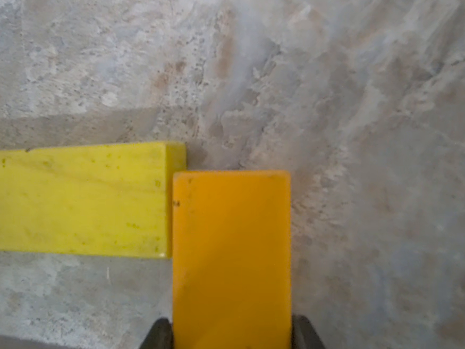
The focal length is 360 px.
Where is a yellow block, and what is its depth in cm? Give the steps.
Position in the image: (233, 221)
Edge pixels: (173, 300), (290, 300)
Apparent size = 290 - 173 = 117 px
Real size ~ 2.7 cm
Distance = focal length * real size / apparent size = 360 * 2.7 / 117 = 8.3 cm
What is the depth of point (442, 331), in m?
0.09
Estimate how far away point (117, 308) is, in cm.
11.7
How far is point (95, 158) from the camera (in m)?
0.10
